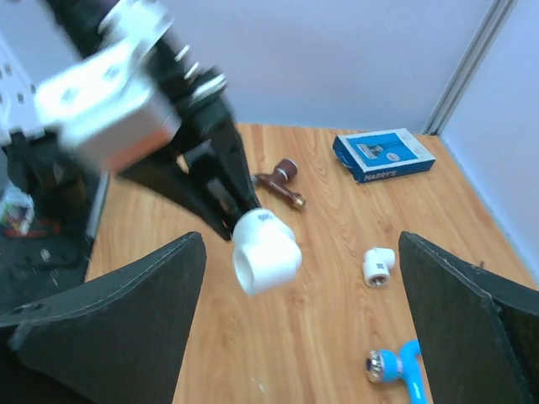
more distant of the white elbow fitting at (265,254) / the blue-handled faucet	The blue-handled faucet.
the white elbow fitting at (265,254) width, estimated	0.04 metres.
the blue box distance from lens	0.74 metres.
